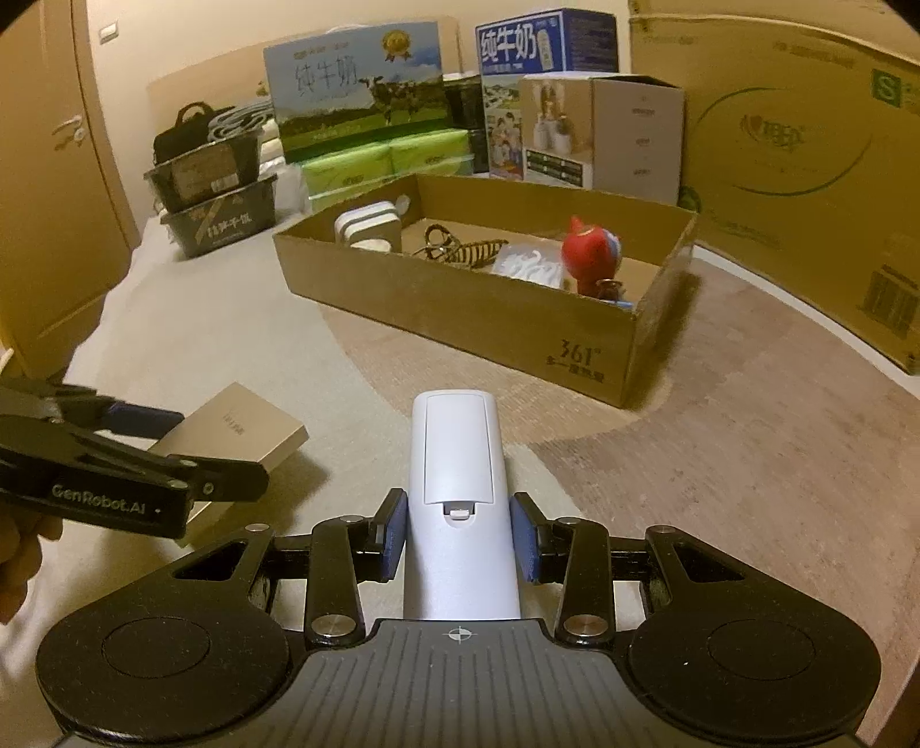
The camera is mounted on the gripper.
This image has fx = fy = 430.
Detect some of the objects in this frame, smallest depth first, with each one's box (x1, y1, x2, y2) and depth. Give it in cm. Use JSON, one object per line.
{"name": "brown cardboard box", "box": [148, 382, 308, 547], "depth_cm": 20.0}
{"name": "open cardboard box", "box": [274, 175, 695, 406], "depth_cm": 22.5}
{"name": "red toy figurine", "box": [561, 216, 622, 298], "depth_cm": 27.6}
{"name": "brown cardboard box", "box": [520, 72, 684, 204], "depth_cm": 33.2}
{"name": "blue milk carton box", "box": [476, 8, 619, 180], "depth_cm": 36.7}
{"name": "large cardboard box", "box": [263, 21, 449, 163], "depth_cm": 49.5}
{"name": "black plastic container", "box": [144, 131, 260, 213], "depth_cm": 49.6}
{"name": "black plastic container", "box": [161, 175, 277, 258], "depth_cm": 53.9}
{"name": "black plastic container", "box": [443, 72, 485, 130], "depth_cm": 59.9}
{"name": "black plastic container", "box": [469, 129, 489, 173], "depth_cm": 63.4}
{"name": "black pouch", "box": [154, 102, 232, 164], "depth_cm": 110.0}
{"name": "brown cardboard box", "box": [434, 16, 465, 74], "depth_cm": 140.6}

